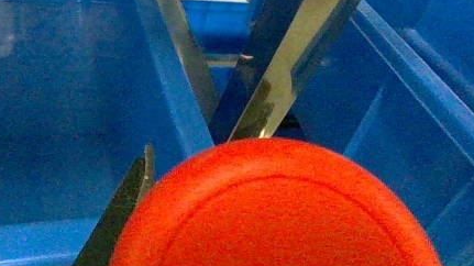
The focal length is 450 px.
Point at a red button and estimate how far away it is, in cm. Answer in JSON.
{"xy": [278, 241], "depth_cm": 6.9}
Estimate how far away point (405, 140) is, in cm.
33.7
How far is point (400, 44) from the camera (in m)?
0.344
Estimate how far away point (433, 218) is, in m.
0.308
